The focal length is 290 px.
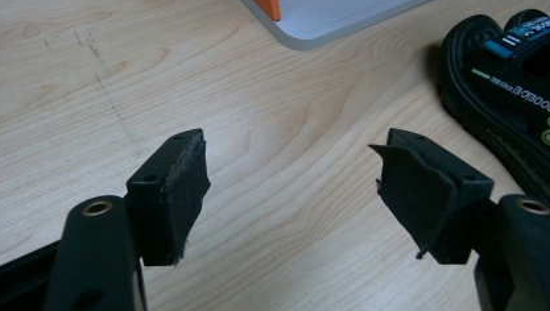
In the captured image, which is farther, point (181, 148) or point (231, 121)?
point (231, 121)

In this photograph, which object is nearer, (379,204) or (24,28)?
(379,204)

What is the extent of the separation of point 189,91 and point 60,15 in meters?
0.12

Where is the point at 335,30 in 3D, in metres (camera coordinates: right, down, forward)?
(0.054, -0.111, 0.255)

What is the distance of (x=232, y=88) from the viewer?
0.708 ft

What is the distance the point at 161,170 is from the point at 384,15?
0.29 meters

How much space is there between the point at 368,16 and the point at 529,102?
149 mm

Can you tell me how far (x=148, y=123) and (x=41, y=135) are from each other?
0.06m

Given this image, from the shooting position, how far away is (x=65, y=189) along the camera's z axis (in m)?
0.16

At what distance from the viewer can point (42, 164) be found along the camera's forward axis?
6.56 inches

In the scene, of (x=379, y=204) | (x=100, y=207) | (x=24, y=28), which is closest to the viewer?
(x=100, y=207)

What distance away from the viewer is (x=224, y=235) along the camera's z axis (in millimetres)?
164

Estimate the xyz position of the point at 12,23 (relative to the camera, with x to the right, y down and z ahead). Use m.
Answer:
(-0.194, -0.098, 0.212)

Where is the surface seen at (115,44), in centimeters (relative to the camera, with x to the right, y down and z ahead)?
(-12.2, -8.6, 21.8)

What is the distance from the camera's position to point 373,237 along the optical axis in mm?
177

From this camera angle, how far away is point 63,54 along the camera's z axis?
0.676ft

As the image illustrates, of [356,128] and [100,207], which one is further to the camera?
[356,128]

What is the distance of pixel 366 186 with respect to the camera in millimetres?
194

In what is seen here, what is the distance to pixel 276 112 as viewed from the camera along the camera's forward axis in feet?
0.69

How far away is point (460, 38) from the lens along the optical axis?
23.4cm

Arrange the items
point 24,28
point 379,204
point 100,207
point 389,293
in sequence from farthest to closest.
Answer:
point 24,28, point 379,204, point 389,293, point 100,207

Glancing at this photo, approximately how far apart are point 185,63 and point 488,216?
8.30 inches

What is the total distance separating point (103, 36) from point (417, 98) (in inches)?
10.19
